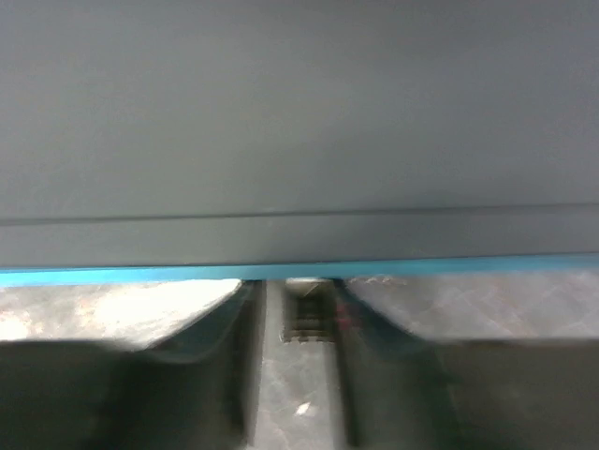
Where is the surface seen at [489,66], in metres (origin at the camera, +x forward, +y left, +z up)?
(0.114, -0.060, 0.050)

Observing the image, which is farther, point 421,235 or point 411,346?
point 421,235

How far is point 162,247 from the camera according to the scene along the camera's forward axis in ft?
0.39

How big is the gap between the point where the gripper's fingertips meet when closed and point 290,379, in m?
0.05

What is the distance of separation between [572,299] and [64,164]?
21.2cm

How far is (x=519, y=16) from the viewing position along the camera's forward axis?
0.367 feet

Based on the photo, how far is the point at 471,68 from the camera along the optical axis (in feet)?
0.38

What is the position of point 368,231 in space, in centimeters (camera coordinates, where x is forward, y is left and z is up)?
(11.8, -2.3, -0.2)

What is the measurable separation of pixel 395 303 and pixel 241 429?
10.0cm

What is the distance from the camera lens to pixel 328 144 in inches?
4.55

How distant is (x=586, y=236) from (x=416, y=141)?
6.5 cm

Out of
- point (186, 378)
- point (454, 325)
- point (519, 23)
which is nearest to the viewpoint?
point (186, 378)

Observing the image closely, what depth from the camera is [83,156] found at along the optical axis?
0.12 metres

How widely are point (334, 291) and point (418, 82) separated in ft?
0.23

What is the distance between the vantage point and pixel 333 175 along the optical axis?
0.12 meters

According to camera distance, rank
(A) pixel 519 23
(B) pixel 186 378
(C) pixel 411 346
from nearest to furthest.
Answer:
(B) pixel 186 378
(C) pixel 411 346
(A) pixel 519 23

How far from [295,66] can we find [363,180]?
0.137 ft

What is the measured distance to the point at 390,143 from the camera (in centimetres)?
11.6

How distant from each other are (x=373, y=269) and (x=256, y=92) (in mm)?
68

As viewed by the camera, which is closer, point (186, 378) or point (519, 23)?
point (186, 378)

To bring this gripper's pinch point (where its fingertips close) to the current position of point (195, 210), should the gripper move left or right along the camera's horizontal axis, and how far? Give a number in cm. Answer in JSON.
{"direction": "left", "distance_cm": 3.1}

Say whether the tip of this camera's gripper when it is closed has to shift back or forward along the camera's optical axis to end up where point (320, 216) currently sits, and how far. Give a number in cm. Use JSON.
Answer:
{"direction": "back", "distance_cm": 3.2}

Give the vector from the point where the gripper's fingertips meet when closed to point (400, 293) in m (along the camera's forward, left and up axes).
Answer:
(0.015, -0.048, -0.010)

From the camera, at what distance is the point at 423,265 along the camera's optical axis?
0.393 feet

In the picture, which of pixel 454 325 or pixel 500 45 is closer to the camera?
pixel 500 45

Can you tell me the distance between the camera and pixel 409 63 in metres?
0.12

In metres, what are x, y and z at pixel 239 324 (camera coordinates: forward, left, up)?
(0.090, 0.014, -0.024)
